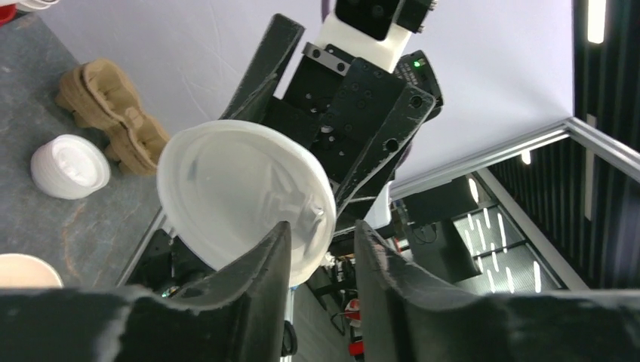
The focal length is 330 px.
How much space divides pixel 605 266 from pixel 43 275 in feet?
13.959

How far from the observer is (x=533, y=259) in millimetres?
4117

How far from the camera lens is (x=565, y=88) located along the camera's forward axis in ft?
2.466

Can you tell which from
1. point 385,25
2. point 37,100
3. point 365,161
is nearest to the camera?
point 365,161

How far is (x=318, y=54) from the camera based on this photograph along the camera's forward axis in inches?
9.07

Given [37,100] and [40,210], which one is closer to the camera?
[40,210]

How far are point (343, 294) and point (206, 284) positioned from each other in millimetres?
4186

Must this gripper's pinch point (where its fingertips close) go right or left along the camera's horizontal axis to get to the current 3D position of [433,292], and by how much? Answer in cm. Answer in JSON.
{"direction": "right", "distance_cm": 2.4}

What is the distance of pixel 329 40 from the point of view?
0.766 feet

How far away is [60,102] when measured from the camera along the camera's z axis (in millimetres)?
542

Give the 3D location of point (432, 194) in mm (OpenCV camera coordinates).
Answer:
(339, 41, 1034)

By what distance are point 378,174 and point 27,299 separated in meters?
0.200

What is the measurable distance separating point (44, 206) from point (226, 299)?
0.558 m

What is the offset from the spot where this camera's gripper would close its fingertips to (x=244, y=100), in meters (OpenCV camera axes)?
(-0.046, -0.068, 0.047)

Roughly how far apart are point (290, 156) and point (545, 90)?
0.835 metres

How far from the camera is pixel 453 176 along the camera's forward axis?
863 millimetres

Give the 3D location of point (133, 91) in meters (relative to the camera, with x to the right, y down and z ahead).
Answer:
(-0.365, -0.172, 0.615)

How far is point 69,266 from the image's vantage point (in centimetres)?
46.6

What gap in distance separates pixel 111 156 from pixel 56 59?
0.195m

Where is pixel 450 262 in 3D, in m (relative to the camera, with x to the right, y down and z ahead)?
(1.691, 1.094, 4.404)

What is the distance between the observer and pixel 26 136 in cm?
48.0

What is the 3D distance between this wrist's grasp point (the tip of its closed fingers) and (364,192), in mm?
78

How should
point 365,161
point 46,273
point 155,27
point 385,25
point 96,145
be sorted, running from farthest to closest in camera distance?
point 155,27, point 96,145, point 46,273, point 385,25, point 365,161

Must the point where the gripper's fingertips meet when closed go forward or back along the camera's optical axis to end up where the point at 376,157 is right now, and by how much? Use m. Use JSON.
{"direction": "forward", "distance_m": 0.046}

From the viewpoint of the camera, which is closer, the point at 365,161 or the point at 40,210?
the point at 365,161

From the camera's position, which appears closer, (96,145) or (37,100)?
(37,100)

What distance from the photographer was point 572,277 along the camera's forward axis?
3.659 meters
